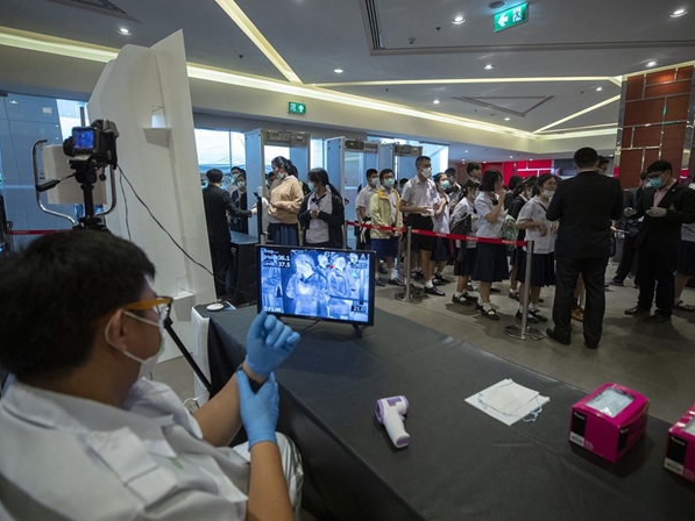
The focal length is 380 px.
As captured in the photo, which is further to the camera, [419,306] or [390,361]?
[419,306]

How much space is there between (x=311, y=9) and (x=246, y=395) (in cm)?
434

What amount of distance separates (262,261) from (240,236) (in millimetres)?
3509

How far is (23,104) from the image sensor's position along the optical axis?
17.9 feet

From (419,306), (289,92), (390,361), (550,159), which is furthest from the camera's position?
(550,159)

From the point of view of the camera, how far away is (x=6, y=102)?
5.32 meters

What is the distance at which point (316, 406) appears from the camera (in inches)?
44.8

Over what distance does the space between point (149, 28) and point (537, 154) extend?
13.7m

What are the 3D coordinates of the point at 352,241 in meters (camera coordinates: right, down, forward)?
(0.12, -0.47, 9.30)

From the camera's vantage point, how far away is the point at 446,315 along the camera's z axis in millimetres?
4107

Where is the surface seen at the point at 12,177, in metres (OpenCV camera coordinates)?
(-4.92, -1.22, 5.51)

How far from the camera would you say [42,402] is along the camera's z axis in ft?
2.03

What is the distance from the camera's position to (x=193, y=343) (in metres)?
2.59

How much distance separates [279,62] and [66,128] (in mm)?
3548

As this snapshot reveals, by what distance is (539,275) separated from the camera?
3708mm

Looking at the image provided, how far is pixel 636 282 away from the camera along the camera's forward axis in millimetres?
4176

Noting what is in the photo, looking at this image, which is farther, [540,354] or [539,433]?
[540,354]

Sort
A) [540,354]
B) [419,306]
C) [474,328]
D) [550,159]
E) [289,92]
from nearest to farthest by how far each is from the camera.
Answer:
[540,354], [474,328], [419,306], [289,92], [550,159]

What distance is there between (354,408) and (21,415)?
776 millimetres

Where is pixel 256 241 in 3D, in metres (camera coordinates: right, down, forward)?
(-1.09, -0.23, 4.52)

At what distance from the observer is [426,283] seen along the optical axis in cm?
502

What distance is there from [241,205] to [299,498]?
5711mm

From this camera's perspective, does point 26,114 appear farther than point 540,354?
Yes
